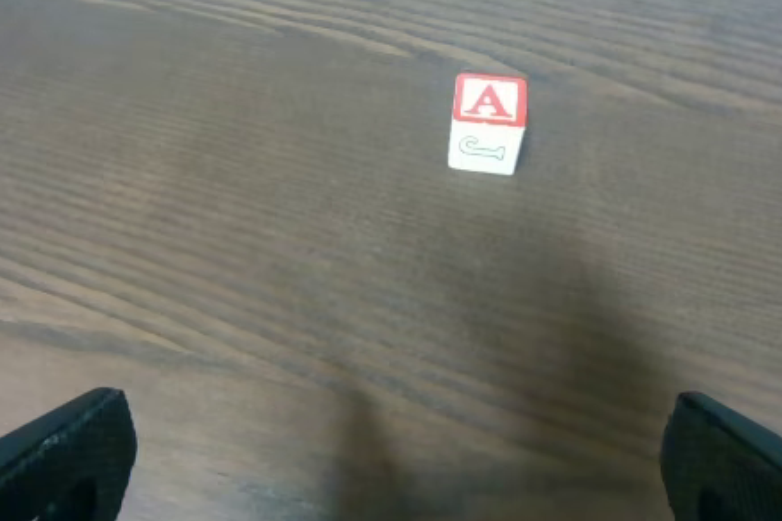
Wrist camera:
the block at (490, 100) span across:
3.0 cm
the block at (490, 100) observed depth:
24.2 cm
